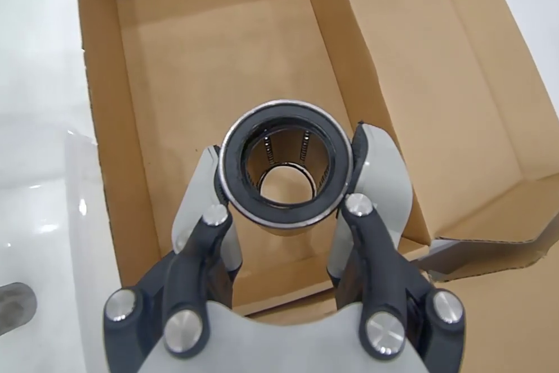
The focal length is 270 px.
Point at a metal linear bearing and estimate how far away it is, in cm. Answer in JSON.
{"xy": [284, 209], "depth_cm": 10.2}
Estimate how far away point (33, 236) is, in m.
0.233
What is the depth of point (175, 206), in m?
0.244
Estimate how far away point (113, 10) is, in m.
0.264
